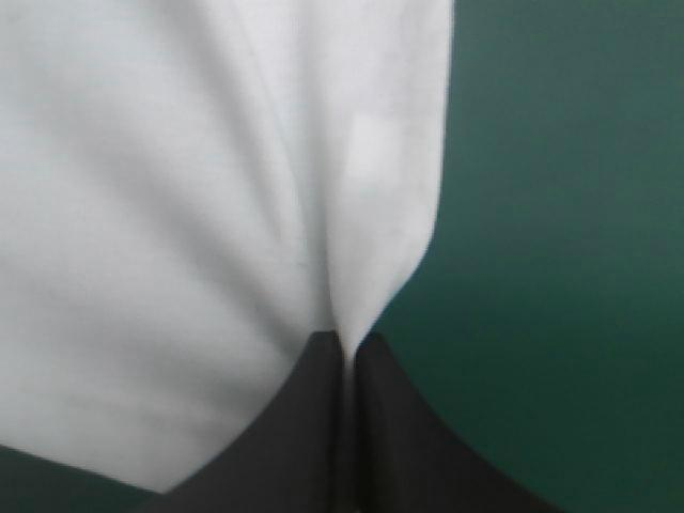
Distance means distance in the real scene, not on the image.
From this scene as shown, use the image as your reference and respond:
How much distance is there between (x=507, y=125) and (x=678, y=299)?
0.103m

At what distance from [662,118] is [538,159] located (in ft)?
0.154

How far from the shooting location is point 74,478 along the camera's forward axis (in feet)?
0.698

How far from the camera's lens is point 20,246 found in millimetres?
179

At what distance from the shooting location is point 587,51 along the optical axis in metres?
0.186

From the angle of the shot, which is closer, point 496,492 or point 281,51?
point 496,492

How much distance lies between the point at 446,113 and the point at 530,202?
4.7 cm

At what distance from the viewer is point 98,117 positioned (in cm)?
17.2

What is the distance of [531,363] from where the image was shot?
0.218 m

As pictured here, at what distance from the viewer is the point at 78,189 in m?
0.177

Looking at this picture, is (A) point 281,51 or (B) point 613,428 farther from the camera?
(B) point 613,428

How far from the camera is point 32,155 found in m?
0.173

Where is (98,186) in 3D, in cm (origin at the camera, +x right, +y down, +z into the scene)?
(-8.1, -1.5, 17.8)

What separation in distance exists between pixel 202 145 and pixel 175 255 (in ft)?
0.130

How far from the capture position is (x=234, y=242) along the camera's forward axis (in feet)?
0.588

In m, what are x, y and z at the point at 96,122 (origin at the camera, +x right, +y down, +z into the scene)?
(-0.079, -0.036, 0.173)
